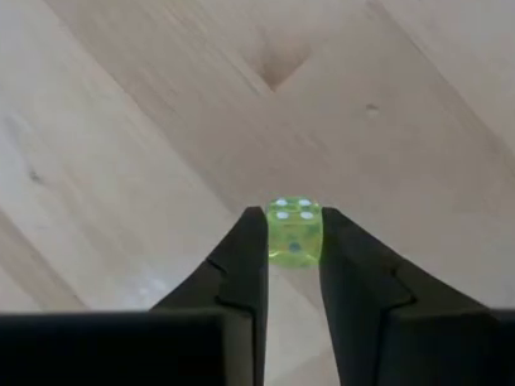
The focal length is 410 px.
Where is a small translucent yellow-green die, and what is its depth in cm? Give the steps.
Location: (294, 232)
Opposite edges: (294, 197), (294, 266)
Size in pixels = 266 - 197 = 69 px
Real size: about 1.8 cm
Depth = focal length * real size / size in pixels = 410 * 1.8 / 69 = 10.7 cm
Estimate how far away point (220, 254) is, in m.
0.08
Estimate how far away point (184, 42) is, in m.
0.16
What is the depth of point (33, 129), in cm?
18.2
